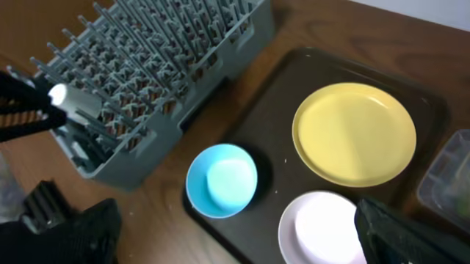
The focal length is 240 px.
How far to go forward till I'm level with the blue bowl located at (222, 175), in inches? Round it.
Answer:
About 11 in.
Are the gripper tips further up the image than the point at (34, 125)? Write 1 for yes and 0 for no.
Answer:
0.
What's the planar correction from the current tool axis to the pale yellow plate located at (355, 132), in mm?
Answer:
Right 205 mm, down 98 mm.
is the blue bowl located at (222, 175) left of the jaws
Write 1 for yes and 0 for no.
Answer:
1
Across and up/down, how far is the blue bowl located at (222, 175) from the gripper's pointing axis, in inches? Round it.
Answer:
Left 1 in, down 7 in.
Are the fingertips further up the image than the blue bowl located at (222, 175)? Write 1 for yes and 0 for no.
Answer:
0.
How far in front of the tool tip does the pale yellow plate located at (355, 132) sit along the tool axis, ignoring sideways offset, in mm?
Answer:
About 295 mm.
